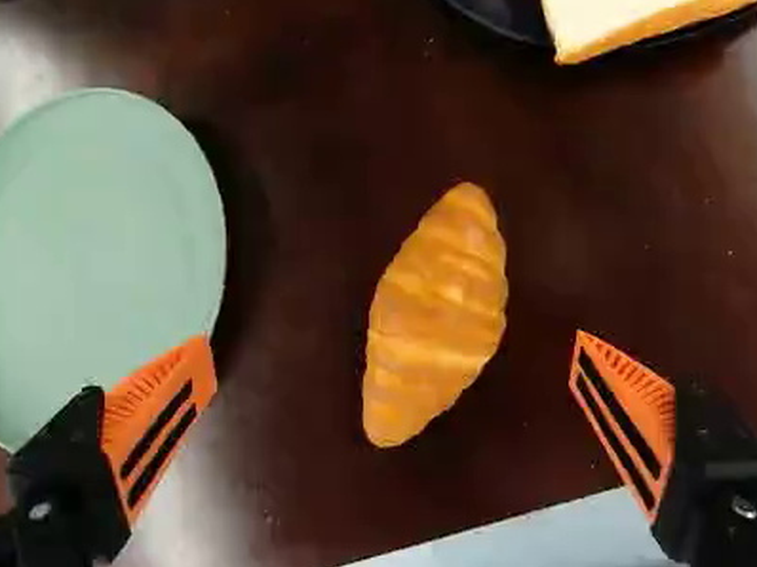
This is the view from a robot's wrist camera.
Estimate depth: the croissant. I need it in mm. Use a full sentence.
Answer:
The distance between the lens and the croissant is 214 millimeters.
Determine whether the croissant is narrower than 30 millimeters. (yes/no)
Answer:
no
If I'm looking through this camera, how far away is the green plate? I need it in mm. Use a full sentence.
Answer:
In camera coordinates, the green plate has a depth of 322 millimeters.
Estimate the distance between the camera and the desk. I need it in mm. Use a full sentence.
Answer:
The camera is separated from the desk by 261 millimeters.
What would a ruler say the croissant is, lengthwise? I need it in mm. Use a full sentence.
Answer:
From one end to the other, the croissant is roughly 122 millimeters.
